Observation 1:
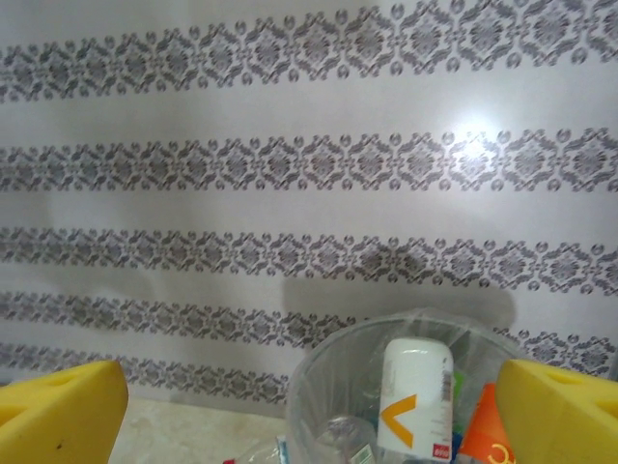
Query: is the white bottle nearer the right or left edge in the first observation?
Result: Right.
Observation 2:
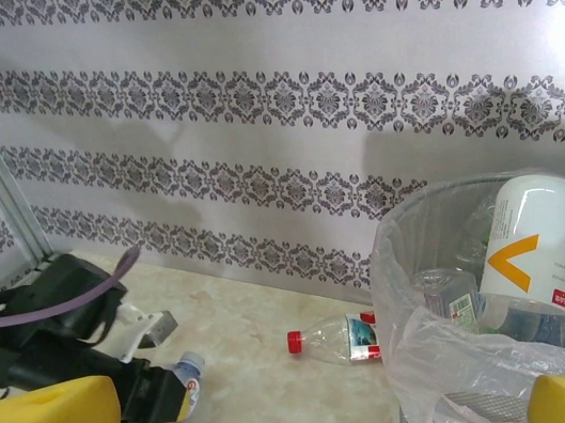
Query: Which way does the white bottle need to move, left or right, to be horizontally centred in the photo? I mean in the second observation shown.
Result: Left.
